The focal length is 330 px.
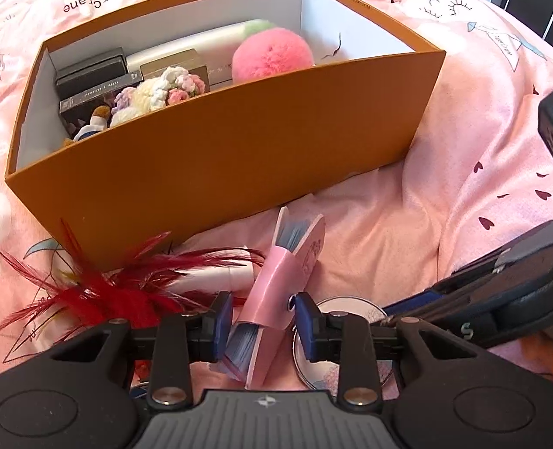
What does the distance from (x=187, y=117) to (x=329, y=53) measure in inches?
9.74

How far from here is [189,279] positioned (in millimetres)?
188

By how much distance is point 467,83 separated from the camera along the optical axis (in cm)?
24.5

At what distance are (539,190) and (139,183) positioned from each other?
0.300 meters

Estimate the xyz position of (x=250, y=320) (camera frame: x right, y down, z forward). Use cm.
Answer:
(-1.2, 4.4, 14.3)

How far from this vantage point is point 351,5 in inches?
10.10

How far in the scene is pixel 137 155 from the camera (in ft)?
0.520

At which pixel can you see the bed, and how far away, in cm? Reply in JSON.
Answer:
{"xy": [417, 211], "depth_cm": 26.3}

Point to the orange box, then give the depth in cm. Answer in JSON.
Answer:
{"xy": [221, 150], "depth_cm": 18.4}

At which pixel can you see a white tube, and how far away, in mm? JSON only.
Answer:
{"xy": [217, 279], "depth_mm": 193}

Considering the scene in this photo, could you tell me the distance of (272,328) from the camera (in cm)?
15.1

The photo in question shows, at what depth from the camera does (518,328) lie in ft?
0.285

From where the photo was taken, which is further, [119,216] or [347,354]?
[119,216]

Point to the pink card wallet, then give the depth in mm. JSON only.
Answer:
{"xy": [278, 281], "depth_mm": 153}

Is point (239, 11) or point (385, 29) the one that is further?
point (239, 11)

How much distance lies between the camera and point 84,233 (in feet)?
0.597

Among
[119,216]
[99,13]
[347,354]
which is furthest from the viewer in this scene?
[99,13]

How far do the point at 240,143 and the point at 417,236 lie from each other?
161 millimetres

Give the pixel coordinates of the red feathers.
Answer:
(107, 290)

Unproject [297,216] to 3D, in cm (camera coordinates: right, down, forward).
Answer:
(1.6, -0.6, 24.9)

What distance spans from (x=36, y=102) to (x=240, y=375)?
0.813 feet

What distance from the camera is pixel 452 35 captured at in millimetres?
274
